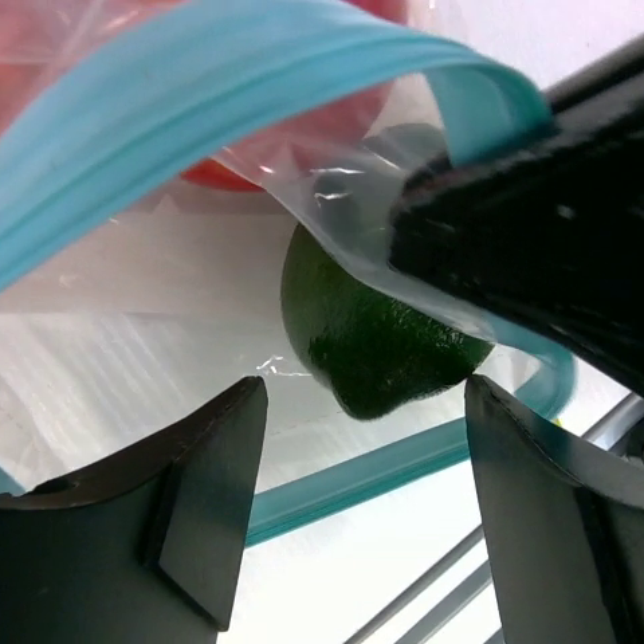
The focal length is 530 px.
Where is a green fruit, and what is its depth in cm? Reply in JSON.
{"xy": [377, 352], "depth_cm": 12.0}
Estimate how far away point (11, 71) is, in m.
0.150
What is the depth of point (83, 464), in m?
0.164
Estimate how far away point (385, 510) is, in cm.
20.1
